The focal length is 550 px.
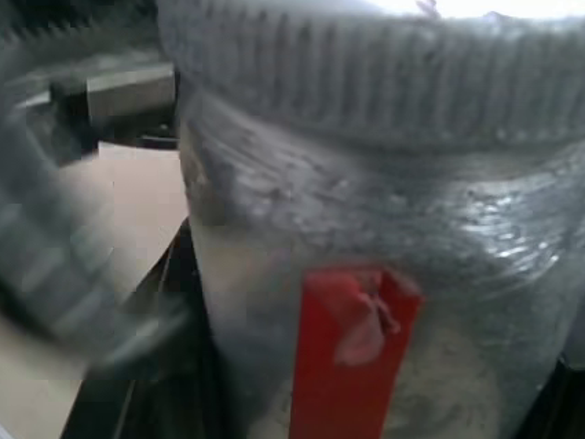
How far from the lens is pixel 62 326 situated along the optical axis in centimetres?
7.2

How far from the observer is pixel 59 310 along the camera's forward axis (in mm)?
71

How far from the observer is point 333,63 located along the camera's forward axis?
0.049 m

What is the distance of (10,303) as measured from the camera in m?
0.068

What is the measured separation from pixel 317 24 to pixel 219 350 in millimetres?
41

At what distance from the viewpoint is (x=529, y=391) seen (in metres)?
0.063

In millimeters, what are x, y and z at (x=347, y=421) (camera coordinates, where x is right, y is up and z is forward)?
(6, -22, 60)

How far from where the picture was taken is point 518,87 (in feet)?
0.159

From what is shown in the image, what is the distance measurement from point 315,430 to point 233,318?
1.5 cm

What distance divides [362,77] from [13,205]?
0.141 ft

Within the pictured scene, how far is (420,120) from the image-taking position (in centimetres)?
5.0

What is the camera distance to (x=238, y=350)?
0.065 metres

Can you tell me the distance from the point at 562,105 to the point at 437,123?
1.2cm

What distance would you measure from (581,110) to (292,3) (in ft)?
0.098

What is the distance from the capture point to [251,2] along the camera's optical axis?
5.0 cm

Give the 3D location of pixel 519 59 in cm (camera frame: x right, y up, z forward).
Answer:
(2.0, 1.4, 4.7)

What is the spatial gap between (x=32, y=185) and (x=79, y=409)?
2.8cm

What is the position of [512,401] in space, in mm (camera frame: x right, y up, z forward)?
(25, -21, 62)
